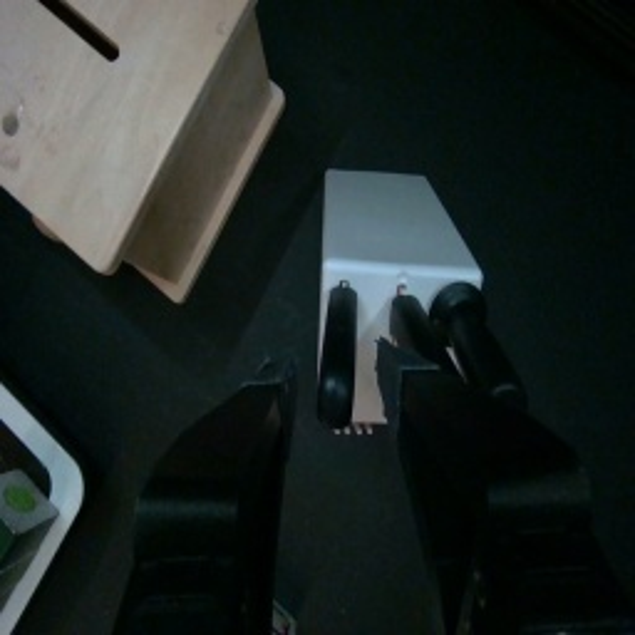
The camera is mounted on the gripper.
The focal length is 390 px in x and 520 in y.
I want the one farther from the camera, point (594, 97) or point (177, 492).
(A) point (594, 97) (B) point (177, 492)
A
What's the z-distance of point (479, 112) from the camera?
(A) 6.6 inches (B) 11.9 inches
B
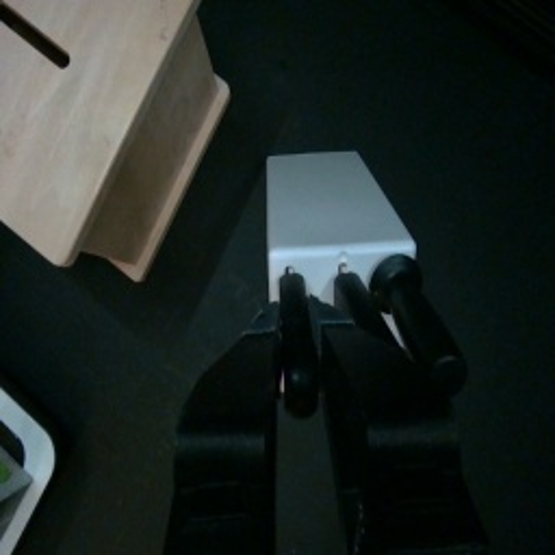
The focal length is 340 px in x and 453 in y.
I want the one farther from the camera, point (469, 447) or point (63, 33).
(A) point (63, 33) (B) point (469, 447)
B
What's the z-distance of point (137, 378) from the camera?
(A) 2.6 inches (B) 5.4 inches (C) 11.1 inches
C
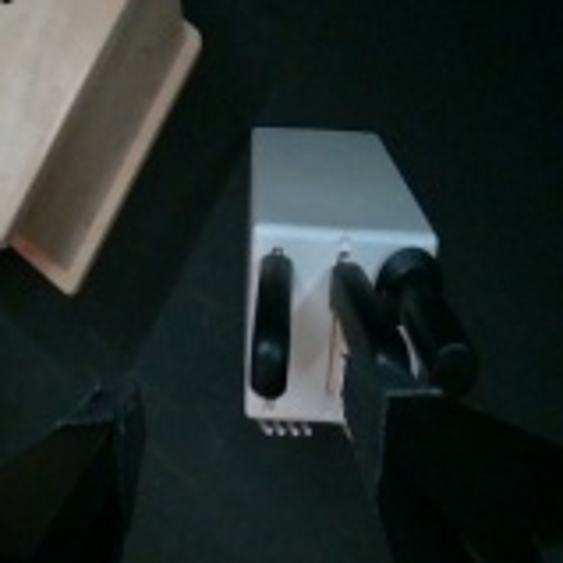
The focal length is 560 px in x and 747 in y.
I want the one farther from the camera, point (550, 529) or point (270, 532).
(A) point (550, 529) (B) point (270, 532)
B
What's the z-distance of point (5, 476) from the camera?
(A) 3.5 inches (B) 6.3 inches
A
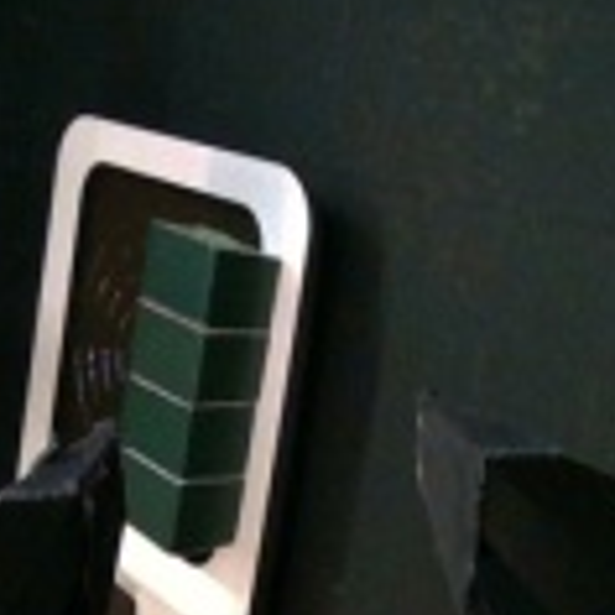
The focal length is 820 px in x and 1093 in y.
I want the one farther from the camera, point (143, 252) or point (138, 513).
(A) point (138, 513) (B) point (143, 252)
B
What's the z-distance of point (205, 263) from the camera?
(A) 11.3 inches (B) 6.3 inches (C) 3.5 inches
A
